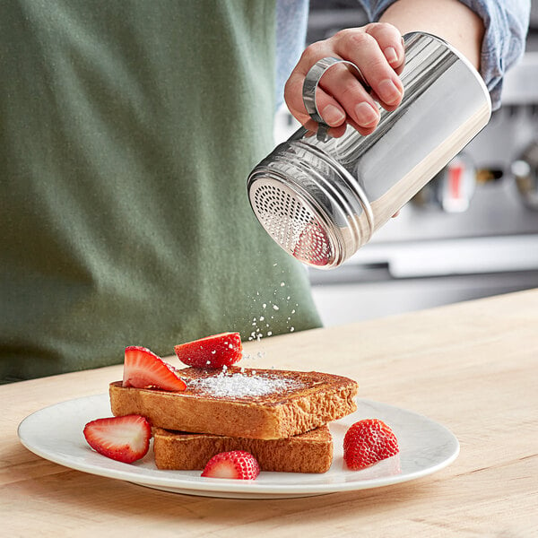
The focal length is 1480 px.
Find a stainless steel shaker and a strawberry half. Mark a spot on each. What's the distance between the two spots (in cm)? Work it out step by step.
Stainless steel shaker: pixel (373, 165), depth ≈ 85.1 cm
Strawberry half: pixel (119, 437), depth ≈ 83.9 cm
Gap across the image ≈ 21.2 cm
Depth gap = 85.1 - 83.9 = 1.2 cm
Distance = √(gap across the image² + depth gap²) = √(21.2² + 1.2²) = 21.2 cm
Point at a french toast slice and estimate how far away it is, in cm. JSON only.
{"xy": [242, 403], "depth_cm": 84.1}
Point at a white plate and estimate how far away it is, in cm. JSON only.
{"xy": [394, 470], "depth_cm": 80.7}
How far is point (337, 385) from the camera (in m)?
0.895
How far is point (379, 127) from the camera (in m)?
0.859
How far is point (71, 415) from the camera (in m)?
0.907
